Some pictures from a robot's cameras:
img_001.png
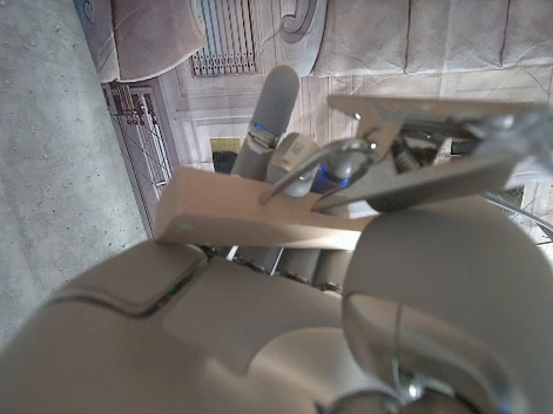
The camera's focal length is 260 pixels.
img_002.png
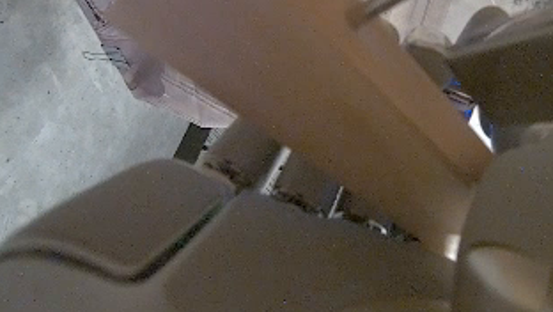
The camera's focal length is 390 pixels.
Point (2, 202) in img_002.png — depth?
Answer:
About 35.0in.
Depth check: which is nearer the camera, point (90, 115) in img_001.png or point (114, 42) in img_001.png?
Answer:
Point (114, 42) in img_001.png.
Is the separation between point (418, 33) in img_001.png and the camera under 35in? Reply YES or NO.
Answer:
YES.
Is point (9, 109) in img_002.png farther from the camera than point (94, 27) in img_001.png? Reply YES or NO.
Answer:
YES.
